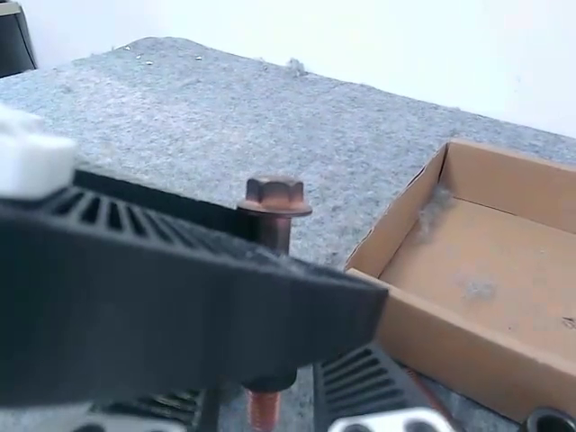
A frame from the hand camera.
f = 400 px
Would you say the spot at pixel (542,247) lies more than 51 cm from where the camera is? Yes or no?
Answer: No.
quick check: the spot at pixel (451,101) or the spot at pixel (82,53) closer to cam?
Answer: The spot at pixel (451,101).
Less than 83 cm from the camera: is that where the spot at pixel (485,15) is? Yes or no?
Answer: Yes.
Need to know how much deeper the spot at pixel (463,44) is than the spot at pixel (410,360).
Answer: Around 20.8 cm.
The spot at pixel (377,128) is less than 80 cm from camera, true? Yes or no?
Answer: Yes.
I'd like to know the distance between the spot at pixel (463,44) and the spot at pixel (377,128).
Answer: Around 11.6 cm.
